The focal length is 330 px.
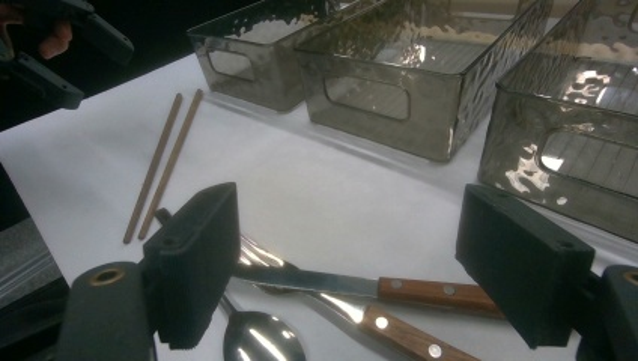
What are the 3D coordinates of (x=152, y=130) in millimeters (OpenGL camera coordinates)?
(-192, 60, -378)

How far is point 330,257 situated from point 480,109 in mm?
182

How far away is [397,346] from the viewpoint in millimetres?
156

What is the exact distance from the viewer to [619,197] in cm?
17.7

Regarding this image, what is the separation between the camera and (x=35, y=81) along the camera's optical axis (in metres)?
0.240

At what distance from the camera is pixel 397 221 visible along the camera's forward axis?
8.93 inches

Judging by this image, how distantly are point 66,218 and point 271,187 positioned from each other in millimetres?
181

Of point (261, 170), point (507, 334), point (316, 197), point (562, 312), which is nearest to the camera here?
point (562, 312)

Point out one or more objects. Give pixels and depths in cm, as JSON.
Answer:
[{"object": "wooden-handled knife", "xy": [376, 288], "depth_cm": 18.2}, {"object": "metal spoon", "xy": [259, 340], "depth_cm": 17.7}, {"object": "wooden-handled fork", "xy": [391, 325], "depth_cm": 16.1}]

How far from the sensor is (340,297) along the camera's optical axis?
0.185m

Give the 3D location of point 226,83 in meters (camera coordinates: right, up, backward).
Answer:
(-0.112, 0.121, -0.401)

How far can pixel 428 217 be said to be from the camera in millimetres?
226

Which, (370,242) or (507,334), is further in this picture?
(370,242)

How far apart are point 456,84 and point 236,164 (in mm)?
195

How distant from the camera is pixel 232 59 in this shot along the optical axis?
0.362 metres

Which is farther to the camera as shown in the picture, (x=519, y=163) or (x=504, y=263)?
(x=519, y=163)

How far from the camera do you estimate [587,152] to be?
175 millimetres

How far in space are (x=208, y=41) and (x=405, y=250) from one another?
31.8cm
